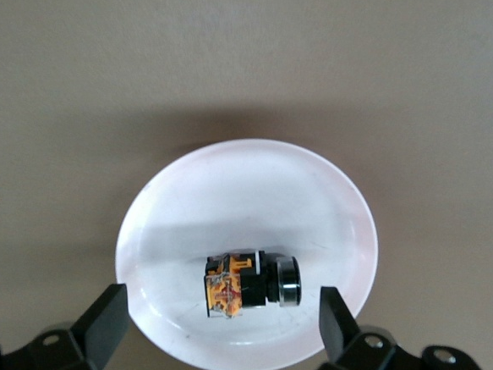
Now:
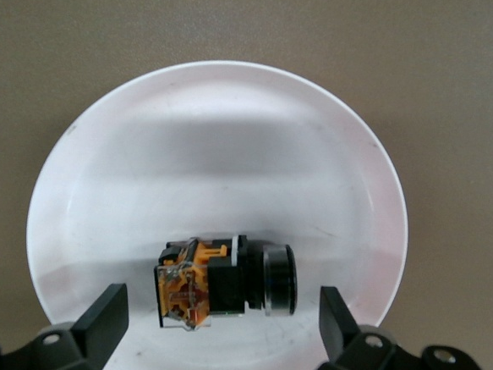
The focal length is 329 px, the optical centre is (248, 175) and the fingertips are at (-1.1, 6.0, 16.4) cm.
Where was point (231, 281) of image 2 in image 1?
[256, 284]
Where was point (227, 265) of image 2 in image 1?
[253, 274]
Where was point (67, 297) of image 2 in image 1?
[139, 297]
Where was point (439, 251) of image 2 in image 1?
[402, 256]
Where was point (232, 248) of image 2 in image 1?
[256, 261]
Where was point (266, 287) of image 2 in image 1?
[280, 287]
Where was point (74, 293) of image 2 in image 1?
[144, 294]
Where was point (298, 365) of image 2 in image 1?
[303, 341]
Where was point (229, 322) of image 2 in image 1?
[255, 312]
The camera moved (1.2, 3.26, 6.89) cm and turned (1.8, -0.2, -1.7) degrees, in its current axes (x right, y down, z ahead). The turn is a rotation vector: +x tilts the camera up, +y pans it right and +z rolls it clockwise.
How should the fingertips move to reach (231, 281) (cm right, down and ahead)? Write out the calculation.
Same point in image 1: (256, 284)
Lens distortion: small
Corrected for the turn = (256, 284) rotated by (-1.8, 0.2, 1.7) degrees = (254, 296)
Parallax in x = 254 − 231 = 23 px
Pixels from centre = 254 − 248 = 6 px
Depth = (focal length × move right − pixels from centre × move ahead) ÷ parallax = (329 × 1.2 − 6 × 6.89) ÷ 23 = (394.8 − 41.34) ÷ 23 = 353.46 ÷ 23 = 15.4 cm
Right of the camera = (x − centre x) × depth ÷ focal length = (231 − 248) × 15.4 ÷ 329 = -0.8 cm
Down from the camera = (y − centre y) × depth ÷ focal length = (281 − 175) × 15.4 ÷ 329 = 5.0 cm
From the fingertips = (right, down, depth) − fingertips = (-0.8, 5.0, 15.4) − (-1.1, 6.0, 16.4) = (0.3, -1.0, -1.0) cm
If I closed now, would that point be between the fingertips? maybe
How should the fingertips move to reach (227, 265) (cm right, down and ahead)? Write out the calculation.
Same point in image 1: (253, 274)
Lens distortion: small
Corrected for the turn = (253, 274) rotated by (-1.8, 0.2, 1.7) degrees = (251, 286)
Parallax in x = 251 − 227 = 24 px
Pixels from centre = 251 − 248 = 3 px
Depth = (focal length × move right − pixels from centre × move ahead) ÷ parallax = (329 × 1.2 − 3 × 6.89) ÷ 24 = (394.8 − 20.67) ÷ 24 = 374.13 ÷ 24 = 15.6 cm
Right of the camera = (x − centre x) × depth ÷ focal length = (227 − 248) × 15.6 ÷ 329 = -1.0 cm
Down from the camera = (y − centre y) × depth ÷ focal length = (265 − 175) × 15.6 ÷ 329 = 4.3 cm
From the fingertips = (right, down, depth) − fingertips = (-1.0, 4.3, 15.6) − (-1.1, 6.0, 16.4) = (0.1, -1.7, -0.8) cm
If I closed now, would that point be between the fingertips? maybe
